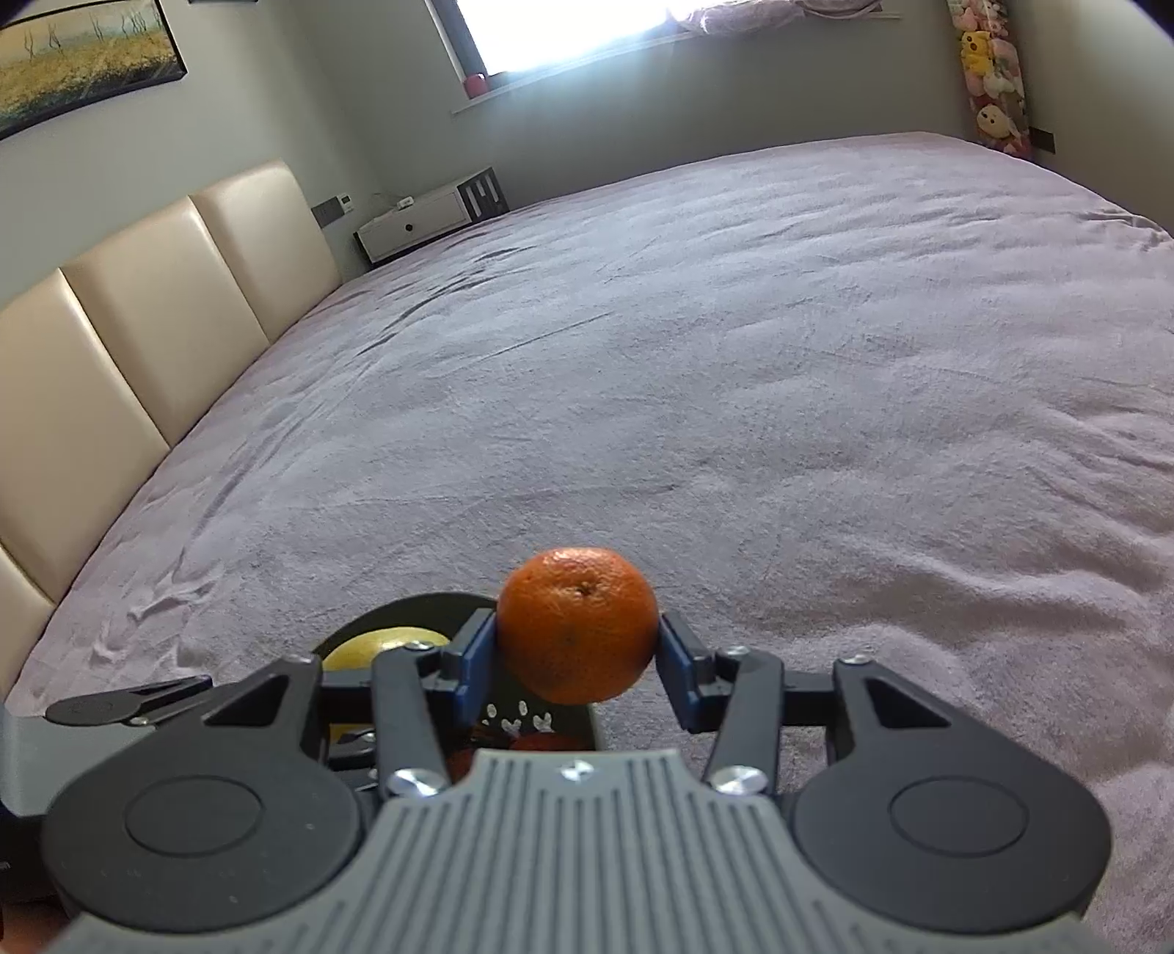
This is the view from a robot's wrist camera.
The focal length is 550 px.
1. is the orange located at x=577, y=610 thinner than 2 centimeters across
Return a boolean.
False
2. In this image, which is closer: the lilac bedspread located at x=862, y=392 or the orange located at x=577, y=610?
The orange.
